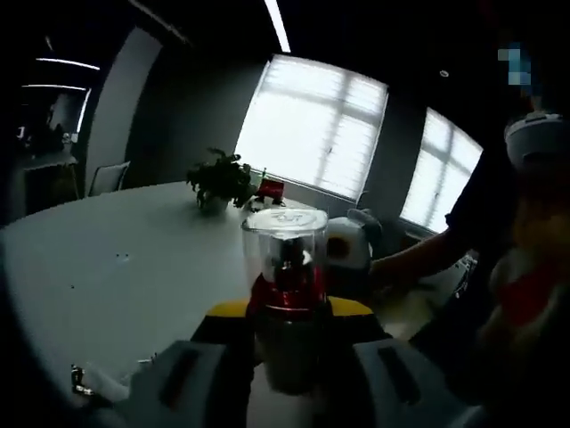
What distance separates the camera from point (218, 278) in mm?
507

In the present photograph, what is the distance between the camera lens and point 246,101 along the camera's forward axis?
2235 mm

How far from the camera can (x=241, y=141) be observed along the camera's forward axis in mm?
2432

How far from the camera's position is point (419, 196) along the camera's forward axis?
2.24 meters

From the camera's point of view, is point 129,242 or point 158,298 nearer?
point 158,298

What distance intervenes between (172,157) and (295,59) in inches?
94.12

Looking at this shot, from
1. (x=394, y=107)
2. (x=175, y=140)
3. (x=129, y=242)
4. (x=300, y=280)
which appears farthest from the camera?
(x=175, y=140)

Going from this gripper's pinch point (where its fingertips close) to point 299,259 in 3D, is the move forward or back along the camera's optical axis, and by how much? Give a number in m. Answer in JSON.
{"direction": "back", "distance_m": 0.039}

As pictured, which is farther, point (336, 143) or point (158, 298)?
point (336, 143)

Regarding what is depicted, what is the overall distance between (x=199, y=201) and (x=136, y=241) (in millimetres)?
437

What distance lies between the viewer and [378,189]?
7.467 ft

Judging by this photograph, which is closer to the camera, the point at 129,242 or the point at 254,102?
the point at 129,242

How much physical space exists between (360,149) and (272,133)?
3.938 feet

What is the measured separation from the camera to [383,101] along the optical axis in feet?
6.76

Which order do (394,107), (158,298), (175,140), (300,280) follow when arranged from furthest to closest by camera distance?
(175,140)
(394,107)
(158,298)
(300,280)

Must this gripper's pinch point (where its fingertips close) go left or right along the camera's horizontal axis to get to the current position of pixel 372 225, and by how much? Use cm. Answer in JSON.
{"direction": "right", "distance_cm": 9.7}

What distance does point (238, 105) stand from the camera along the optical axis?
225.4 cm

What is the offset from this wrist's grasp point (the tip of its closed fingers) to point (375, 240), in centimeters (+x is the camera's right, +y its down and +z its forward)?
(10.2, -1.9, 7.4)

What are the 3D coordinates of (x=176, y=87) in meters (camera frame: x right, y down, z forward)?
(-1.878, -2.100, 2.207)

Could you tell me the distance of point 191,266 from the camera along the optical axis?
509mm

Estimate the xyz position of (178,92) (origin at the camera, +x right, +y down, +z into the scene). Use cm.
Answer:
(-181.9, -199.3, 222.6)

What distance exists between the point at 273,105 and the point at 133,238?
239.9cm

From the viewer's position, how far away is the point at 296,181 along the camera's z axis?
2.46 metres

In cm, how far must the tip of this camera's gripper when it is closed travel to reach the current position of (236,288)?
42.9

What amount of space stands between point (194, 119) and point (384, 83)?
2833 millimetres

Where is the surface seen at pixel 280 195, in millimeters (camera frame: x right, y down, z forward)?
(-79, -160, 1716)

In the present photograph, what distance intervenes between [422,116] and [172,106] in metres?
3.91
